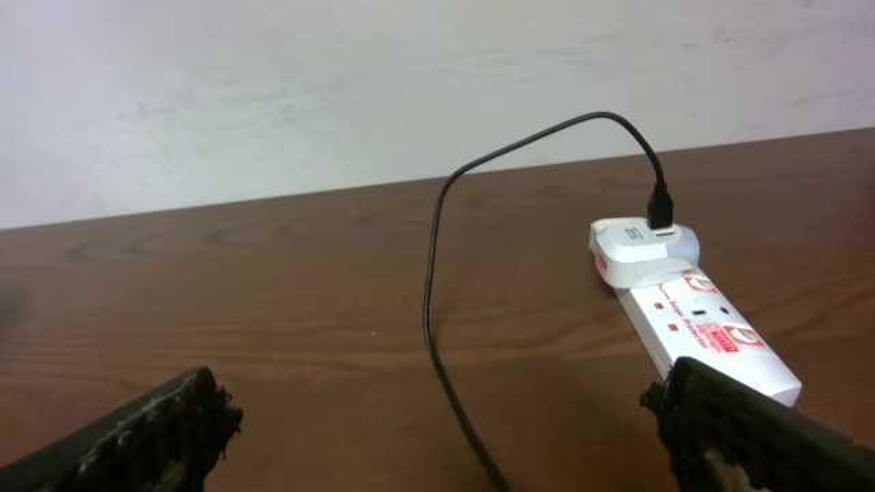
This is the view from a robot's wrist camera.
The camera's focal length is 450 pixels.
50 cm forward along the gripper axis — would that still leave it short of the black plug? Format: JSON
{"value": false}
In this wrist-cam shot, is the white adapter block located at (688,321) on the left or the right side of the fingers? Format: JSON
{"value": "right"}
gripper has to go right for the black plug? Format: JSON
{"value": true}
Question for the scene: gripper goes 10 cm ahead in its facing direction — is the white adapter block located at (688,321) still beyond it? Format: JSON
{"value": true}
